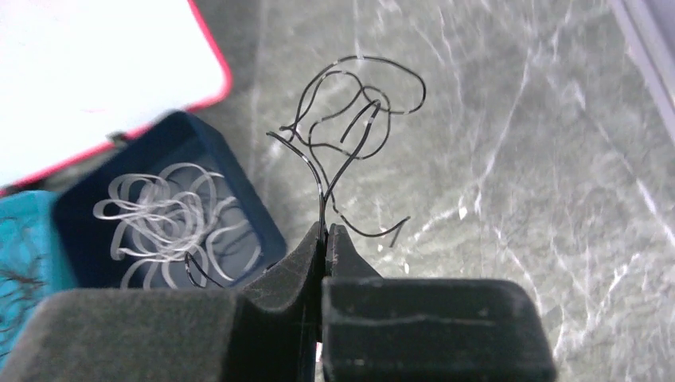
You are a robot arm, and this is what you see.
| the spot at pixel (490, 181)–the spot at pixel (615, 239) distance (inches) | 4.6 |
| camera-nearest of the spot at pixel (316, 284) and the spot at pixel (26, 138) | spot at pixel (316, 284) |
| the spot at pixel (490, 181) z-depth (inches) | 13.0 |
